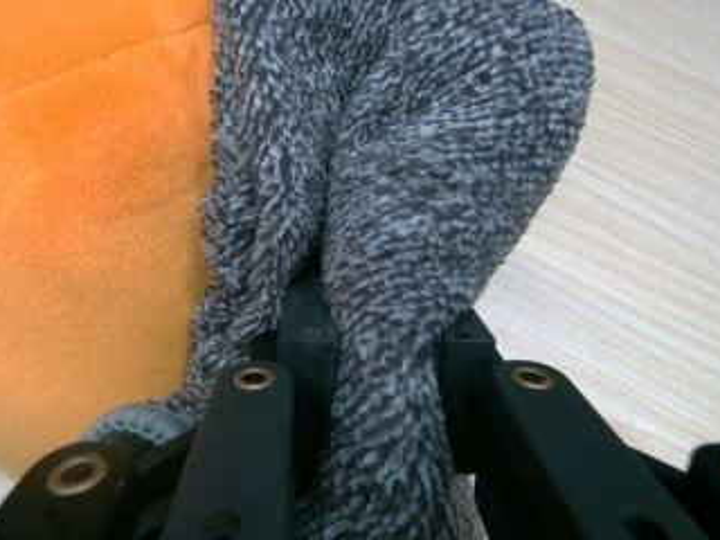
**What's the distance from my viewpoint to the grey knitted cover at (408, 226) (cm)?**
8.1 cm, roughly.

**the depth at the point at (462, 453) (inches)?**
3.2 in.

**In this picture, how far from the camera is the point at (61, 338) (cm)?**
Somewhere near 8.9 cm.

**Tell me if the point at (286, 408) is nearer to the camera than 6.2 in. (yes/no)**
yes

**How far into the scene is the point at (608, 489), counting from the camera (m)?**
The point at (608, 489) sits about 0.053 m away.

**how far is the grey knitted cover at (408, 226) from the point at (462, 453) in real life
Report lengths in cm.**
Estimated: 3.8 cm.

